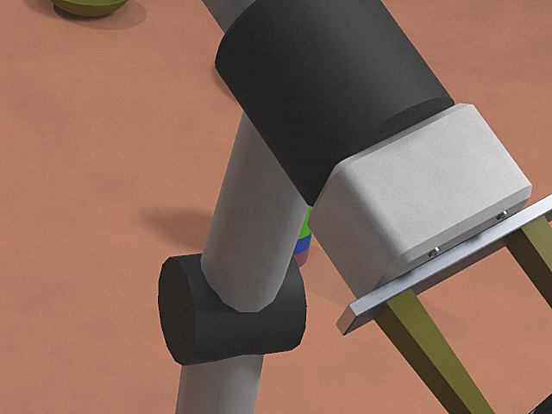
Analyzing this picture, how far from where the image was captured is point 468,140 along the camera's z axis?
0.577 metres

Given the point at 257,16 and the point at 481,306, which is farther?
the point at 481,306

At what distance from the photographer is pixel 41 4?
5.098 ft

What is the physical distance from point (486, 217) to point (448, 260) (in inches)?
0.86

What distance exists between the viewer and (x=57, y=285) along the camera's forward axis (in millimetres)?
1130

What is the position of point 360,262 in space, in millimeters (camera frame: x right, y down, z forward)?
(33, 22, 573)

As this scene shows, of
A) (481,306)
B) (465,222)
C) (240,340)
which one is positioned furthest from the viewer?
(481,306)

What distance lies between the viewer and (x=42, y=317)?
109.2 cm

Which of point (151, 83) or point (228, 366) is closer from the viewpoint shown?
point (228, 366)

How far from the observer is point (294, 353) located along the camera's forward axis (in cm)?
109.9

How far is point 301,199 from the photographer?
79.5cm

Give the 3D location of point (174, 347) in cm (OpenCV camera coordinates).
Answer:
(-6.0, 8.3, 87.6)

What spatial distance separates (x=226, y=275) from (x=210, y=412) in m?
0.106

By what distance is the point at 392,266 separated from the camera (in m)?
0.554

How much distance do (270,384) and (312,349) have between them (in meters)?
0.057

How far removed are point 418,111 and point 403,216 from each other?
0.043m

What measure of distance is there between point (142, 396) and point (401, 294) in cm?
50.2

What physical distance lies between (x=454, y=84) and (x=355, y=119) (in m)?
0.982

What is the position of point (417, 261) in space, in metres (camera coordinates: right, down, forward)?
(0.053, 0.021, 0.558)

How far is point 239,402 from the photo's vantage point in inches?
35.20

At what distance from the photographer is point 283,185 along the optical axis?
2.558ft

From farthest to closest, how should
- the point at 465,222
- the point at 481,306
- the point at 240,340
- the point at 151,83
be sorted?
the point at 151,83, the point at 481,306, the point at 240,340, the point at 465,222

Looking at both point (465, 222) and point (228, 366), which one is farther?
point (228, 366)
